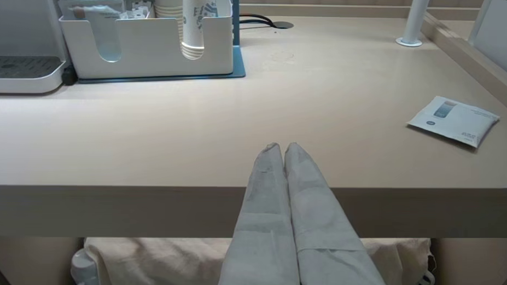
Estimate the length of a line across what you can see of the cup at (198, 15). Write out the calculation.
Real size ≈ 5.6 cm
Opposite edges: (183, 16), (217, 15)
Size in pixels = √((217 − 183)² + (16 − 15)²) = 34 px
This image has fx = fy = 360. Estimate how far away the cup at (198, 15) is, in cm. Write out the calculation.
Depth = focal length × real size / size in pixels = 360 × 5.6 / 34 = 59.3 cm
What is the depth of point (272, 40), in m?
0.797
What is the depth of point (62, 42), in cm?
60.1
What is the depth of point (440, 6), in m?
0.949
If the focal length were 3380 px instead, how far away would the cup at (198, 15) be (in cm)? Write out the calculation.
Depth = focal length × real size / size in pixels = 3380 × 5.6 / 34 = 556.7 cm
